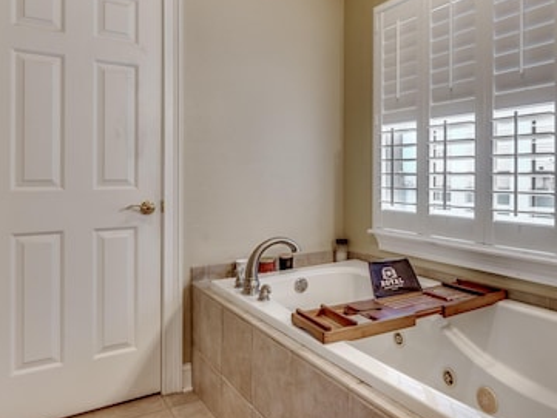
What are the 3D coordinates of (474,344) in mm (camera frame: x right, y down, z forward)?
(817, 558, 1773)

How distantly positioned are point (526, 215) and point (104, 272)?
75.7 inches

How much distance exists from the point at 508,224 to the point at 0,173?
7.06 feet

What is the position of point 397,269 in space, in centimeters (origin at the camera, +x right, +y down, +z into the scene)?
(56, 27, 199)

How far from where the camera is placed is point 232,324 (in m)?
1.96

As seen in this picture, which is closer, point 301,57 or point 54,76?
point 54,76

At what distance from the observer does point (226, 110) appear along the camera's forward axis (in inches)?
95.5

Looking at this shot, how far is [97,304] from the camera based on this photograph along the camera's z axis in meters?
2.24

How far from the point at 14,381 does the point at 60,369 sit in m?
0.17

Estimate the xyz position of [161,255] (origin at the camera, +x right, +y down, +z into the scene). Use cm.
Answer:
(-57, 22, 234)

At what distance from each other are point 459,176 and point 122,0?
183 cm

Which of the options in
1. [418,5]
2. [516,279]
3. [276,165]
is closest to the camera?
[516,279]

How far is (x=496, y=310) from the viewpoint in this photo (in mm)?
1760

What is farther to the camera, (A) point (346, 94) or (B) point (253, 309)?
(A) point (346, 94)

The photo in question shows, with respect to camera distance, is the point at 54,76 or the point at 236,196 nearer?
the point at 54,76

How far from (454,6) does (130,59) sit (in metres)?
1.59

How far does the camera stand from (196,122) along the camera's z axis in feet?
7.74

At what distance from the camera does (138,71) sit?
2.22 metres

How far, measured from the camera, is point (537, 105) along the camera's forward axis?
5.24 ft

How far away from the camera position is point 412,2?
2173mm

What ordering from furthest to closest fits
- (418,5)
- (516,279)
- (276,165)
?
1. (276,165)
2. (418,5)
3. (516,279)

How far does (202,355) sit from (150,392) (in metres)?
0.33

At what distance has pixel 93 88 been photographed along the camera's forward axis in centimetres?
213
